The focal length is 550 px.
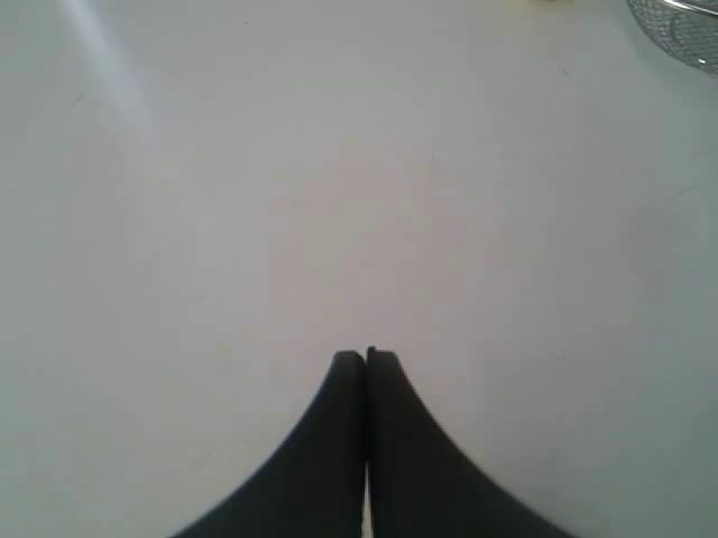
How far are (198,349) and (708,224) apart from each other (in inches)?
9.92

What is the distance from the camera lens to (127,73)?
45.5 cm

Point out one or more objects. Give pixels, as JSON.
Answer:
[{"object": "basket mesh", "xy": [679, 27]}]

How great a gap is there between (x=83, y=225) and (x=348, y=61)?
221mm

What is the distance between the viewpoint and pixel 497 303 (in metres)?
0.255

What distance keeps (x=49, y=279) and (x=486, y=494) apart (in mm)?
302

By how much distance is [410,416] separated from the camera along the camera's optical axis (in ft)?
0.289

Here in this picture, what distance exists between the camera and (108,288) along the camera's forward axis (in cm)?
29.6

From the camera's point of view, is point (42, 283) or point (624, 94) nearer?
point (42, 283)

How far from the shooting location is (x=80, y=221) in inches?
13.22

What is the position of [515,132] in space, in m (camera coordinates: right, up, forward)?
(0.097, 0.068, 0.337)

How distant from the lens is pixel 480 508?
0.211 feet

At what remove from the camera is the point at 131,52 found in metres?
0.481

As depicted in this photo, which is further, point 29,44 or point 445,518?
point 29,44

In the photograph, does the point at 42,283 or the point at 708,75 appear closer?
the point at 42,283

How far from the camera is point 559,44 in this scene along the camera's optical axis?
39.6 centimetres

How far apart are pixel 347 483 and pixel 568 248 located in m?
0.228

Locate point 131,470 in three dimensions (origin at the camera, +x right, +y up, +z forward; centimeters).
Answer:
(-9.2, -9.2, 22.8)
